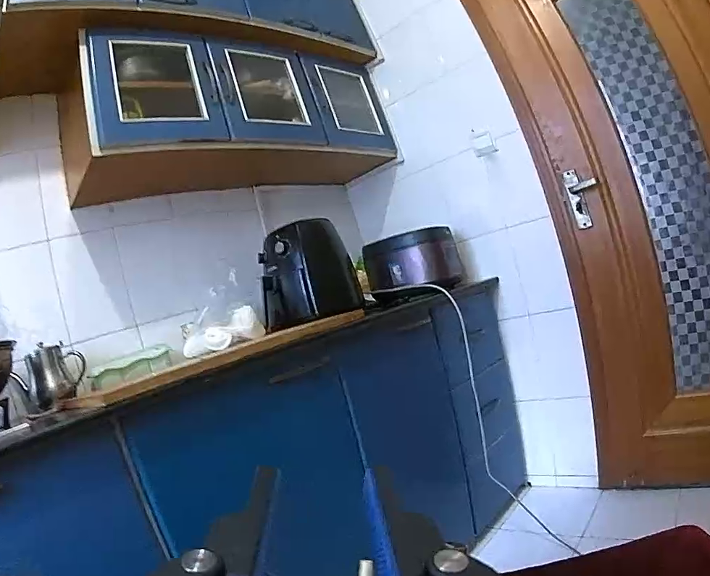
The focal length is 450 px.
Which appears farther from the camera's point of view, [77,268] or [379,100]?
[379,100]

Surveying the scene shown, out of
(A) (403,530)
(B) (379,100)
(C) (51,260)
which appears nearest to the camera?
(A) (403,530)

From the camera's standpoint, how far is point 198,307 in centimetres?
126.2

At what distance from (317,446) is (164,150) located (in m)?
0.776

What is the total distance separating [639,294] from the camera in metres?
1.126

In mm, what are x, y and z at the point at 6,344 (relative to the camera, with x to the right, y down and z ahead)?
(-636, 74, 630)

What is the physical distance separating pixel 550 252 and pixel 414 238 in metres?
0.441

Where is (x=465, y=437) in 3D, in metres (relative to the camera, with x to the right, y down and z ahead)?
(0.326, 0.422, 1.208)

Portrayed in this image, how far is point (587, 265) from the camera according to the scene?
4.019ft

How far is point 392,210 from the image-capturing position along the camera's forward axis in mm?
1724

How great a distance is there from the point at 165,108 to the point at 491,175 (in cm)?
102.0

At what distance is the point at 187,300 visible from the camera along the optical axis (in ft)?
4.071

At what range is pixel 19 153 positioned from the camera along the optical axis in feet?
3.161

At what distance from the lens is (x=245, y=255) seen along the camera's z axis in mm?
1419

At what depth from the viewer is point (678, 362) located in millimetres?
1063

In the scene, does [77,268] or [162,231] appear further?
[162,231]

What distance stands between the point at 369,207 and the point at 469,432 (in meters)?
0.976

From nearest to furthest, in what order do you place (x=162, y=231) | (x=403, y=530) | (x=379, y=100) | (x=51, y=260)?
(x=403, y=530) → (x=51, y=260) → (x=162, y=231) → (x=379, y=100)

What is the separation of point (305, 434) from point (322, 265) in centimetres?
50.0

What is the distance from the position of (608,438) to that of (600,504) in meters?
0.221

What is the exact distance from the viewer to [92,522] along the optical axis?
506 mm

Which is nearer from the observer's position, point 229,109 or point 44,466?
point 44,466

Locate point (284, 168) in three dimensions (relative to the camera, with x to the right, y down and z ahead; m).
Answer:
(-0.225, -0.399, 1.425)
